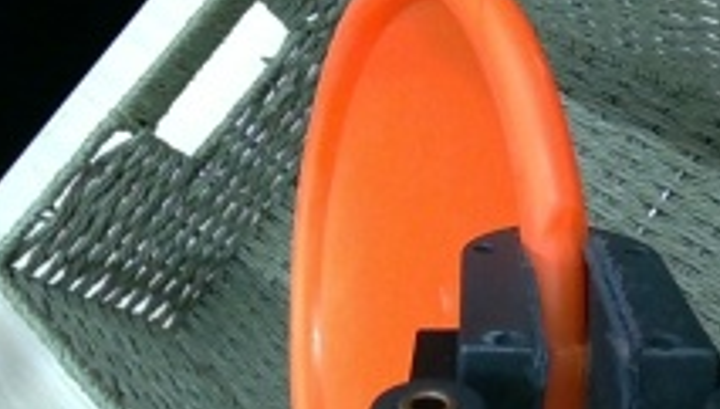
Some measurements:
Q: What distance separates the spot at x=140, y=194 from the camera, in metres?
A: Its depth is about 0.364 m.
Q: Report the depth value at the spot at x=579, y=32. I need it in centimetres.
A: Estimated at 35.7 cm.
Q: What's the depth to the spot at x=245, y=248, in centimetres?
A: I'd say 42.1 cm.
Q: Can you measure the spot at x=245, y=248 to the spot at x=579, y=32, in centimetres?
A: roughly 21.4 cm
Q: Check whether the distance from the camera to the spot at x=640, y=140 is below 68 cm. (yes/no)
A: yes
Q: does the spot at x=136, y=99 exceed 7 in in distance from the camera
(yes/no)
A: yes
